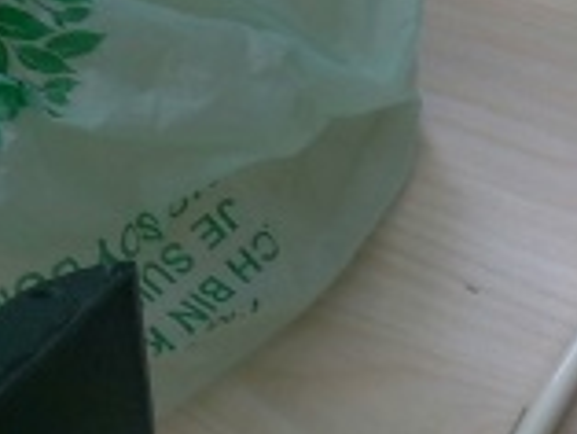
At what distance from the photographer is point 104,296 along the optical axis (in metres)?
0.09

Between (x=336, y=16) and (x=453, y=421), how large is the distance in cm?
12.0

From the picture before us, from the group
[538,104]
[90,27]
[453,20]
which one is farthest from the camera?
[453,20]

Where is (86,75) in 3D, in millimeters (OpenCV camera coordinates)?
(-38, -27, 166)

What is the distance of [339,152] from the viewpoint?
0.23 m

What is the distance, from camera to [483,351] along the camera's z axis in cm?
23.9

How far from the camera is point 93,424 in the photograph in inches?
3.31

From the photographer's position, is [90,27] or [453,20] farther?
[453,20]

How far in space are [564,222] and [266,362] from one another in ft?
0.35

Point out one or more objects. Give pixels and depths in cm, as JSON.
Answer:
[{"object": "pale green bag", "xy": [126, 34], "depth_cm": 16.8}]

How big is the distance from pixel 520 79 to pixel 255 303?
0.466 ft

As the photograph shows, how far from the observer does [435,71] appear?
30.5 centimetres

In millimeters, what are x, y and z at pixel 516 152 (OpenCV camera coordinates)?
(81, -23, 275)

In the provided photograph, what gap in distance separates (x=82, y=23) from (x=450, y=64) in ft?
0.57

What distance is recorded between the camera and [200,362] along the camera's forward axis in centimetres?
21.6

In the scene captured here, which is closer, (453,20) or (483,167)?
(483,167)

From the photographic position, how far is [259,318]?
0.725 ft

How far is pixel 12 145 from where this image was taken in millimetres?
162
